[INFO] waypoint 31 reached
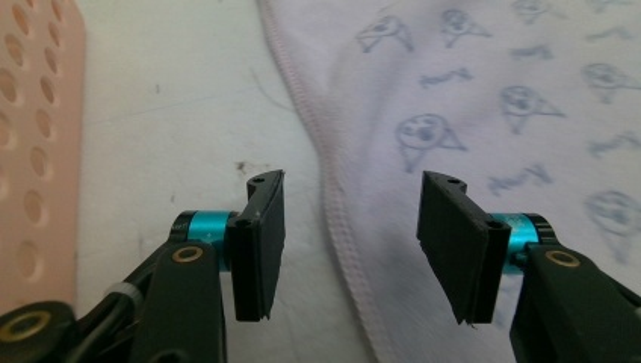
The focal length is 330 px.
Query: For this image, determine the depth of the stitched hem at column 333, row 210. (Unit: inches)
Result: 4.8 inches
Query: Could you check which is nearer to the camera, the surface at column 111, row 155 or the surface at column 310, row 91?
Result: The surface at column 111, row 155
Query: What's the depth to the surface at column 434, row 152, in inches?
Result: 5.4 inches
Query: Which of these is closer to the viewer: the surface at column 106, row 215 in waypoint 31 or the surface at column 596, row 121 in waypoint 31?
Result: The surface at column 106, row 215 in waypoint 31
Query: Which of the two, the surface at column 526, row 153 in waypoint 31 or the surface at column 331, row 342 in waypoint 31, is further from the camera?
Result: The surface at column 526, row 153 in waypoint 31
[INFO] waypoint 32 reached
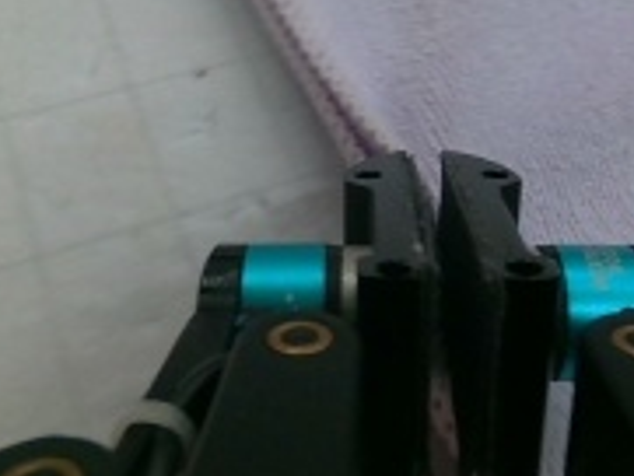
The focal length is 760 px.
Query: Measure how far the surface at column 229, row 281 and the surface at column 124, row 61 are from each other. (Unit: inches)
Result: 2.3 inches
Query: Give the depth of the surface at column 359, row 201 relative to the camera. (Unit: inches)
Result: 3.7 inches
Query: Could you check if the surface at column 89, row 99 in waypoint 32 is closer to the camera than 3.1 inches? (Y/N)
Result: N
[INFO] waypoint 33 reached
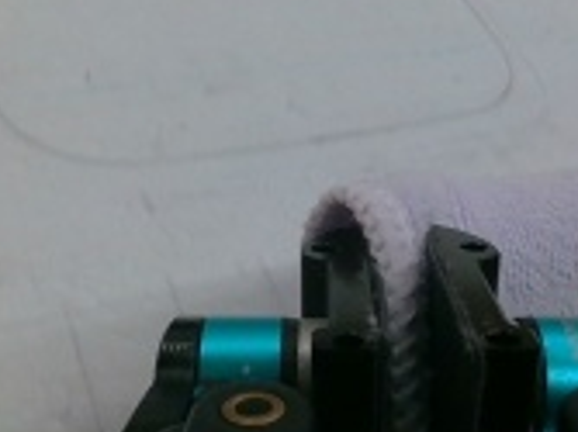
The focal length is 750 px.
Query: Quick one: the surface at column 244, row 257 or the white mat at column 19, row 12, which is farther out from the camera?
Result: The white mat at column 19, row 12
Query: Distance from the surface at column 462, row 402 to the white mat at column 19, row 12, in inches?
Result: 6.0 inches
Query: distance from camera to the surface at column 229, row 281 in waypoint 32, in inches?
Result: 3.2 inches
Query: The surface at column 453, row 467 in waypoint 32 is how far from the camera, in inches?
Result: 3.5 inches
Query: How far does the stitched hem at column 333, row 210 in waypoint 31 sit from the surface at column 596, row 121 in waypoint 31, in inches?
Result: 5.4 inches
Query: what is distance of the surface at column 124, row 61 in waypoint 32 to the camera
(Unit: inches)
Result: 4.9 inches
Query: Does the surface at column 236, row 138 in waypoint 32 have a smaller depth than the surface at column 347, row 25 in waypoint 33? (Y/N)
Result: Y
